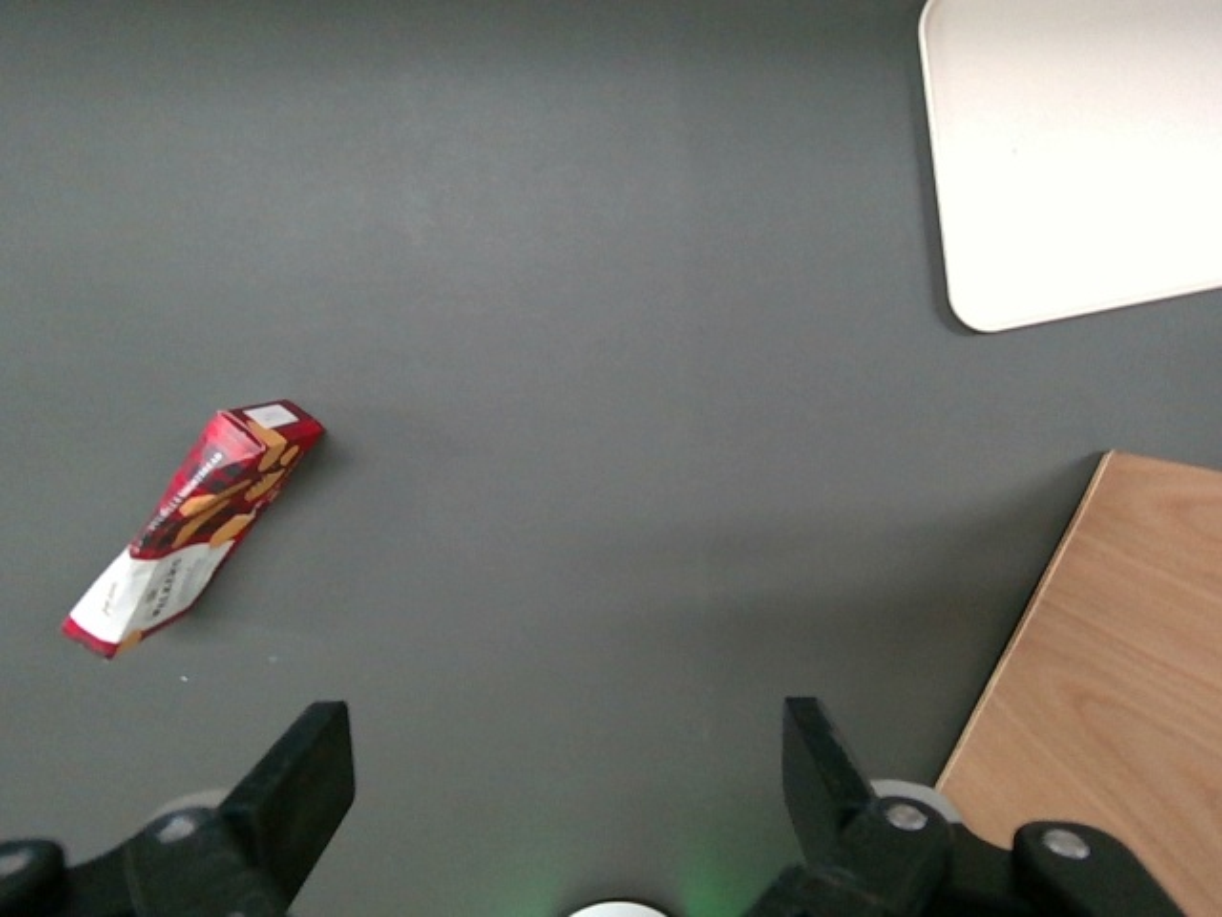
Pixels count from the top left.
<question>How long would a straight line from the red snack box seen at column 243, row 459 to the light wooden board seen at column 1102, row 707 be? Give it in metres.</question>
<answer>0.639</answer>
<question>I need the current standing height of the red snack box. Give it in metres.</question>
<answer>0.111</answer>
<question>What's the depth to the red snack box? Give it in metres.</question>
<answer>0.515</answer>
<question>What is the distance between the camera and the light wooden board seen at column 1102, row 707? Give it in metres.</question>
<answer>0.533</answer>
